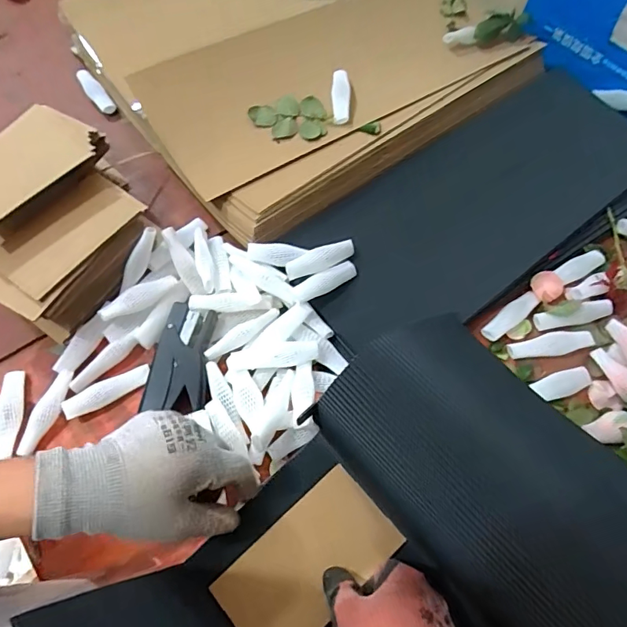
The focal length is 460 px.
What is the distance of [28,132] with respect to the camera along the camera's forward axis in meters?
0.51

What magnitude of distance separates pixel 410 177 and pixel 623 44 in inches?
15.52

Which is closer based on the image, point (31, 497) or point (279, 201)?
point (31, 497)

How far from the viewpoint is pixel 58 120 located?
0.53 m

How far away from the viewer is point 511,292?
1.824ft

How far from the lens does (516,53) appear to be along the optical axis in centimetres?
70.0

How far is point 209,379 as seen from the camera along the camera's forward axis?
468 millimetres

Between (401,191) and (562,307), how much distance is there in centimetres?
24.5

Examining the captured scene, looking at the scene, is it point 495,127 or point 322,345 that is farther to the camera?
point 495,127

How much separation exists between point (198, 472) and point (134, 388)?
0.687 feet

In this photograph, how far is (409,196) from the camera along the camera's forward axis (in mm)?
617

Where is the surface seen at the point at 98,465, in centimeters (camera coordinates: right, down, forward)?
(-14.0, 9.9, 30.0)

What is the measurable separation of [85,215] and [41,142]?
0.10 meters

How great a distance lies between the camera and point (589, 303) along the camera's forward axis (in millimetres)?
540

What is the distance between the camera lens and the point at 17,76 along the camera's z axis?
0.71 meters

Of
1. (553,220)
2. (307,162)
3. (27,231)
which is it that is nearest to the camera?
(27,231)

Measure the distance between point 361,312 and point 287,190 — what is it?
0.17 metres

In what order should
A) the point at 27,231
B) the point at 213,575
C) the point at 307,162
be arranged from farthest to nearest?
the point at 307,162
the point at 27,231
the point at 213,575

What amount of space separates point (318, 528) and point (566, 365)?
0.33 meters

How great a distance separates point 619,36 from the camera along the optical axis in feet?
2.19

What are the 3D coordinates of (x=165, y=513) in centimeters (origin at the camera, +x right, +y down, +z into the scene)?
(-9.8, 13.3, 30.4)

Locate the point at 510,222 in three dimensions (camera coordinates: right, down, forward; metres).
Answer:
(0.285, -0.132, 0.665)

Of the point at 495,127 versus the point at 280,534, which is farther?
the point at 495,127
